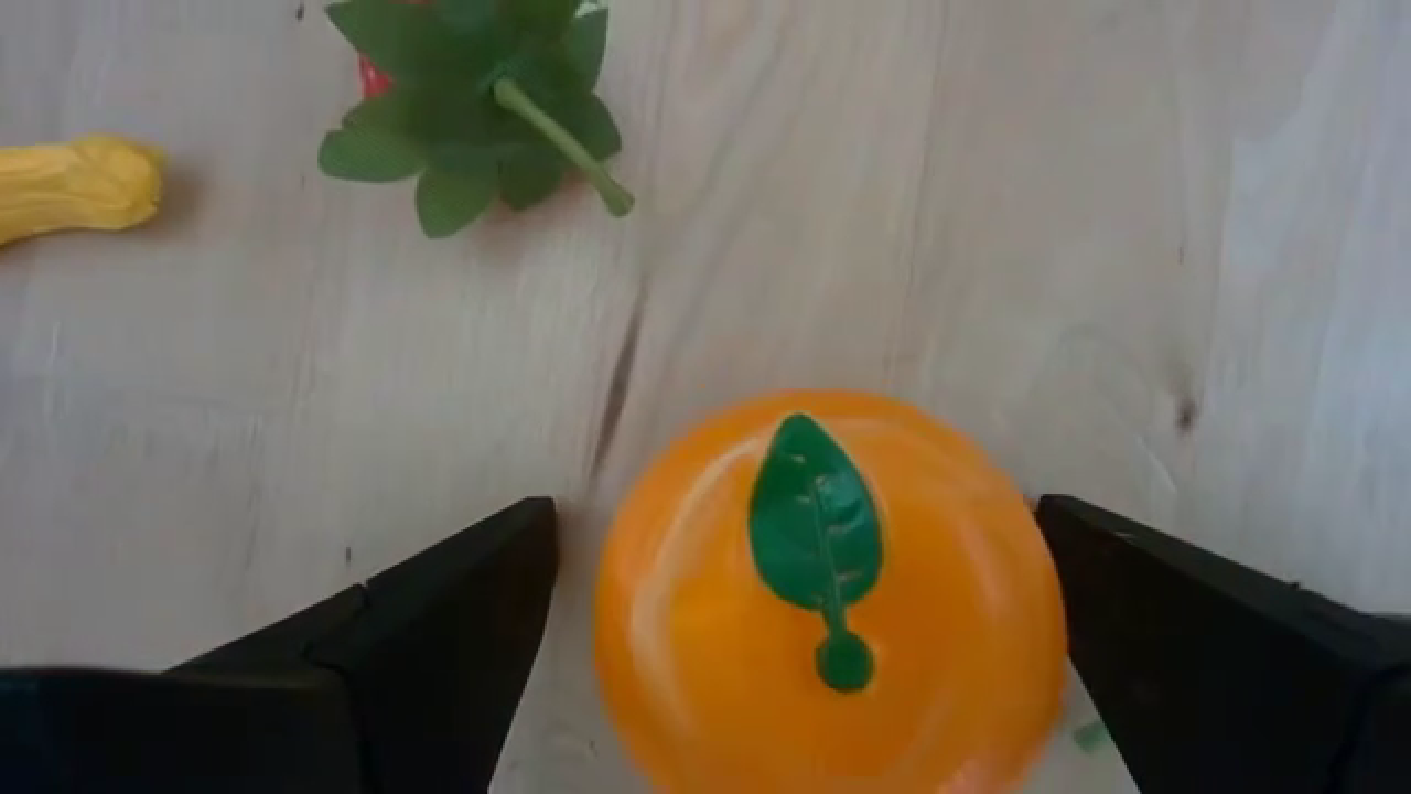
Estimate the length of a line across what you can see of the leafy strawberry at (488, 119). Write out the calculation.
Physical size ≈ 3.6 cm
Opposite edges: (342, 119), (614, 119)
Size in the image = 614 − 342 = 272 px
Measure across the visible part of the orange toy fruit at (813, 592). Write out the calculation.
Physical size ≈ 5.4 cm
Opposite edges: (598, 592), (1057, 592)
Size in the image = 1057 − 598 = 459 px
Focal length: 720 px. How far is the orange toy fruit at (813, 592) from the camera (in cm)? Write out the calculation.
Distance = focal length × physical size ÷ size in the image = 720 × 5.4 ÷ 459 = 8.5 cm
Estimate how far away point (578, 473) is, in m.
0.108
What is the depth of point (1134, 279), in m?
0.111
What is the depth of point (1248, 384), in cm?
11.0
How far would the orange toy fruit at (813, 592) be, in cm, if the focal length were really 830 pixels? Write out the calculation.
Distance = focal length × physical size ÷ size in the image = 830 × 5.4 ÷ 459 = 9.8 cm
